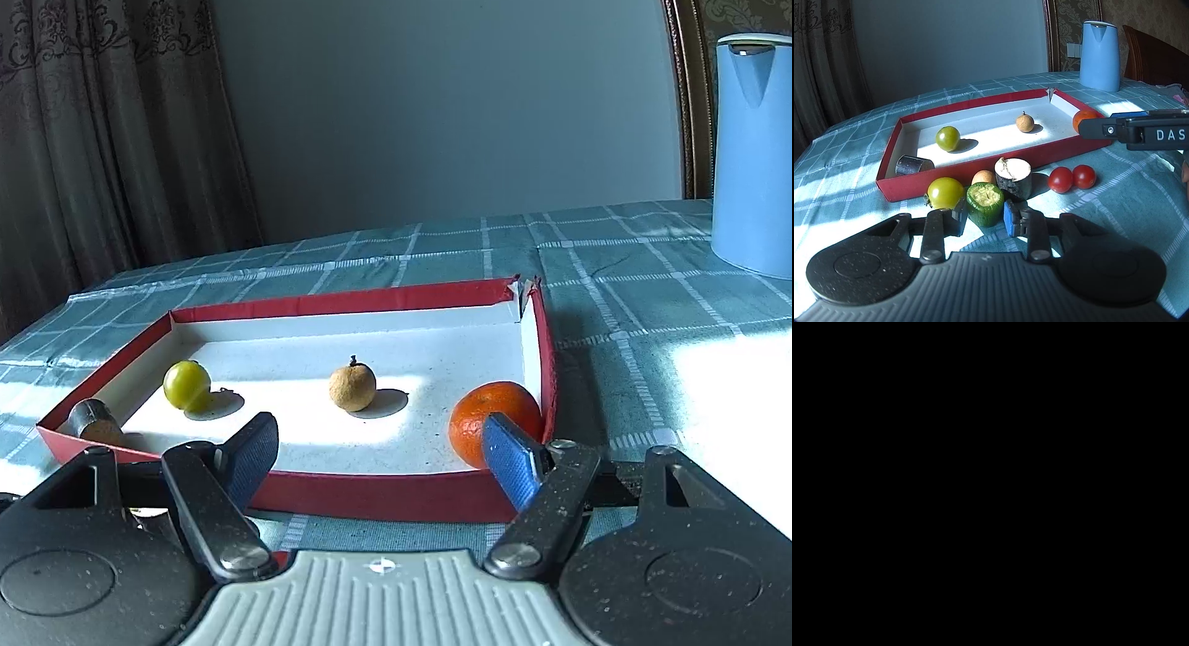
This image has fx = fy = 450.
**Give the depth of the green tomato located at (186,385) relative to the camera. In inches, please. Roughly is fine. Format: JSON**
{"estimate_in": 11}

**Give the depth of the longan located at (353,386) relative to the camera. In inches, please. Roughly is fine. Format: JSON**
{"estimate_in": 11}

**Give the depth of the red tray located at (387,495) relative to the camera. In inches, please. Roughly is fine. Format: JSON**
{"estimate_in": 7}

